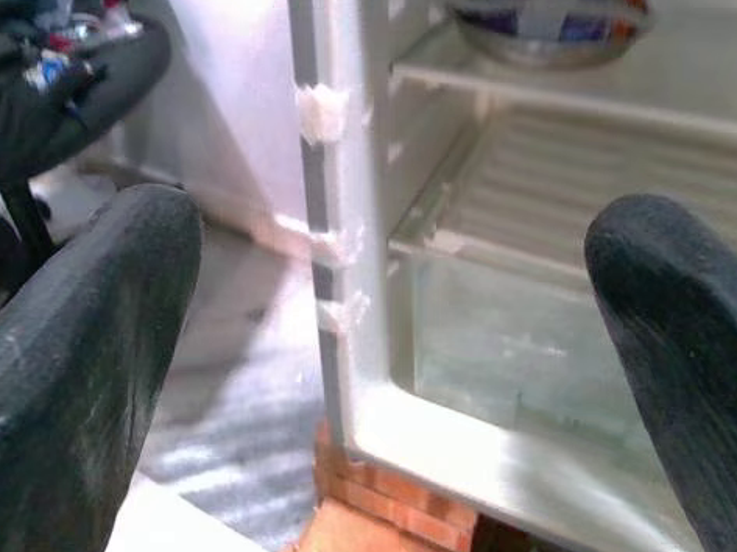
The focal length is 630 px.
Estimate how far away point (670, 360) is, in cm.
7.9
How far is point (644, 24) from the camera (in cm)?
48.2
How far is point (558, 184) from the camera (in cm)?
62.3
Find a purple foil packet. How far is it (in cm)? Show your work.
Position in the image: (552, 7)
Opposite edges: (460, 1), (642, 22)
Apparent span = sqrt((642 - 460)^2 + (22 - 1)^2) = 183 px
Actual span: about 14.7 cm
Distance = focal length * actual span / apparent span = 630 * 14.7 / 183 = 50.6 cm
